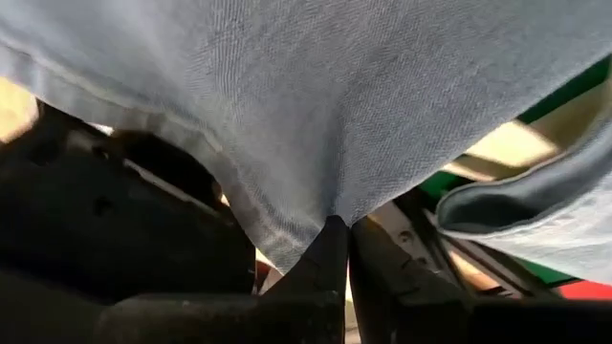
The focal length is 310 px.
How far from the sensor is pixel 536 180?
0.141 metres

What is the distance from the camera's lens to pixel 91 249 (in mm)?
69

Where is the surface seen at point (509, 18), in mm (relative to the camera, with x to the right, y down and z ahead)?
(64, -50, 98)

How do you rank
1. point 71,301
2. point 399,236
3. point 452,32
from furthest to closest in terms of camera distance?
point 399,236, point 452,32, point 71,301

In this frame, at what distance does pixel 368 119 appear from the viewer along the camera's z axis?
11.0 centimetres

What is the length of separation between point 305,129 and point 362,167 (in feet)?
0.092

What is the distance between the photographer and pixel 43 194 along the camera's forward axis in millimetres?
67

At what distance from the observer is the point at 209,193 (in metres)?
0.125

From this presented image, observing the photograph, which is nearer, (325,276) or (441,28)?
(325,276)

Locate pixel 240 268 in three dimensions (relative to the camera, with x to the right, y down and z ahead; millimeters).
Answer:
(-20, 27, 91)

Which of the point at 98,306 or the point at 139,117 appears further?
the point at 139,117

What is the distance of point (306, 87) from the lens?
0.118 metres

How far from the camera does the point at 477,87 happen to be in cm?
10.2

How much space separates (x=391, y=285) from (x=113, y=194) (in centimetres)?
6.8

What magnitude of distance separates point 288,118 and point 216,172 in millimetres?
37

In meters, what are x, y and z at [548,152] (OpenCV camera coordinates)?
(0.104, -0.010, 0.133)

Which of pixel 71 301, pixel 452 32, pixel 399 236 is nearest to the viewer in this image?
pixel 71 301

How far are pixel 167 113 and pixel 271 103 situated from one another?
4.2 cm

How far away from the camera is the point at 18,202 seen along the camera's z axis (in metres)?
0.065

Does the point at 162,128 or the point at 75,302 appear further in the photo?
the point at 162,128

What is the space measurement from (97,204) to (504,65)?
0.124m

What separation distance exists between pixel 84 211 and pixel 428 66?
0.351 feet

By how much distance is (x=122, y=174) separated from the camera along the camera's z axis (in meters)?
0.080
